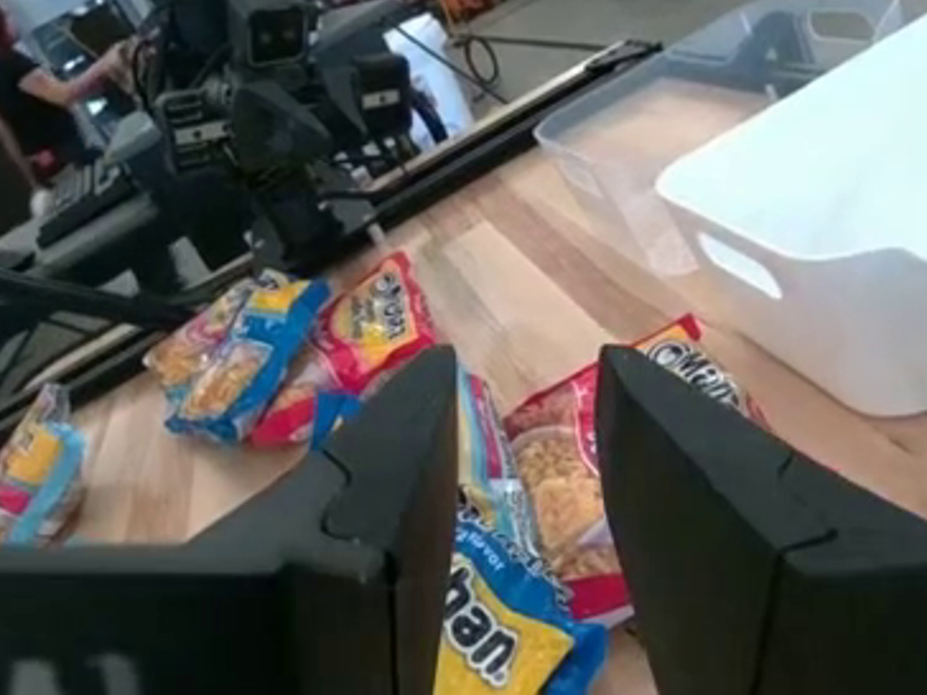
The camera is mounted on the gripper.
Question: gripper pushed 9 centimeters where it points... still short of the beef packet at (551, 423)? Write 1 for yes and 0 for no.
Answer: 1

Question: how much do i slide the jaws over and up or down so they're lined up on the beef packet at (551, 423)
Answer: Right by 2.9 centimeters, then down by 13.2 centimeters.

Question: Sideways move to line up with the blue-banded packet at (217, 413), please.
Answer: Left by 15.3 centimeters.

Question: From the wrist camera's point of view, how high or low is the blue-banded packet at (217, 413) relative to the gripper's aim?
Answer: Down by 21.6 centimeters.

Question: The blue-banded packet at (217, 413) — how far ahead of the fingertips along the approach axis?
Answer: 33.1 centimeters.

